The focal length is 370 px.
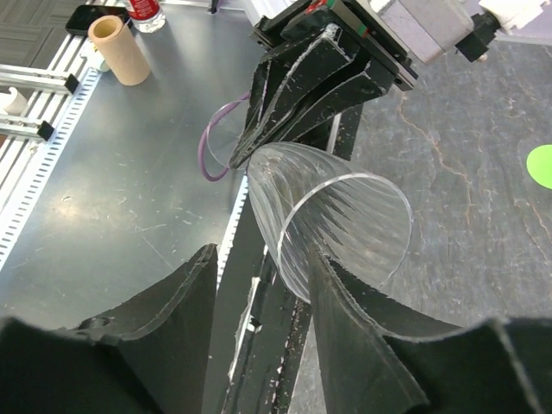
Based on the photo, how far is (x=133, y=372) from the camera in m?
0.055

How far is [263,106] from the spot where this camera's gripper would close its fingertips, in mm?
143

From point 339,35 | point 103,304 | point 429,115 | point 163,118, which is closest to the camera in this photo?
point 339,35

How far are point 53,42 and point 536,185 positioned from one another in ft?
7.420

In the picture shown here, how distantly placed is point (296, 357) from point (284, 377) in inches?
1.14

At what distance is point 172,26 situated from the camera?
0.738 meters

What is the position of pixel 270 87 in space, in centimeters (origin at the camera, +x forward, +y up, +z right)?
(26.0, 8.3, -0.4)

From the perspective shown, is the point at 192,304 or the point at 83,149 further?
the point at 83,149

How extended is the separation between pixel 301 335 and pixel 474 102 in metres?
0.460

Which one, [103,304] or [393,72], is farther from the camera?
[103,304]

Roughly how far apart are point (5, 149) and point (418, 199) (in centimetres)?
72.0

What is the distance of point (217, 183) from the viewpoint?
1.944 feet

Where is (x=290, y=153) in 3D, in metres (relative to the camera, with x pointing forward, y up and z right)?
(0.191, 0.027, 0.007)

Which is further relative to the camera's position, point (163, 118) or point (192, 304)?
point (163, 118)

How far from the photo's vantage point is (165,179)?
1.980 feet

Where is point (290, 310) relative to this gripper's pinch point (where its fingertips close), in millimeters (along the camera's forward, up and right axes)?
(360, -123, 24)

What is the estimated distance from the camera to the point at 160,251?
0.557 m

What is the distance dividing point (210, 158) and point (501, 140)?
1.492ft

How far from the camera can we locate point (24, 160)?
0.648m

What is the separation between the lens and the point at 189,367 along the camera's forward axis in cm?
9.4

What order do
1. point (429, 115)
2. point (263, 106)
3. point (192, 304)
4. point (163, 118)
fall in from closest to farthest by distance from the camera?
point (192, 304)
point (263, 106)
point (429, 115)
point (163, 118)

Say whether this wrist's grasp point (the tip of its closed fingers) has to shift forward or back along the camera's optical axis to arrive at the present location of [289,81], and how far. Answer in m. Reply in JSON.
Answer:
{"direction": "forward", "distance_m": 0.076}

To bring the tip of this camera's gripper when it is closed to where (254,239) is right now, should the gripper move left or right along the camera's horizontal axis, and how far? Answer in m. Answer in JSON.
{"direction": "left", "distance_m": 0.028}

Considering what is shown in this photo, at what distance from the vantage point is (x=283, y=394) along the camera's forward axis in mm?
472

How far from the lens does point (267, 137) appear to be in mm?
254

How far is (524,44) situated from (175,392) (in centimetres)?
78.4

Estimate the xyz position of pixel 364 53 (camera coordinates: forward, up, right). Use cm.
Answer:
(20.7, 8.5, 4.9)
